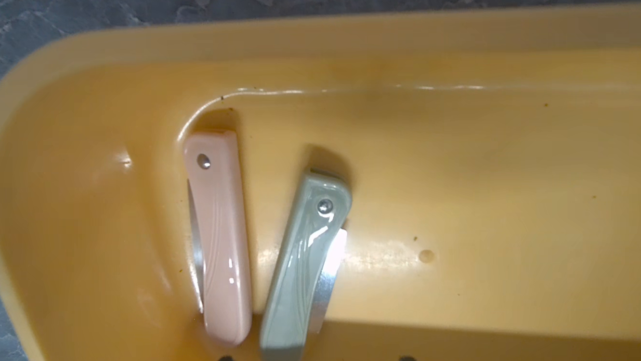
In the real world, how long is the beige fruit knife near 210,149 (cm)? 9.8 centimeters
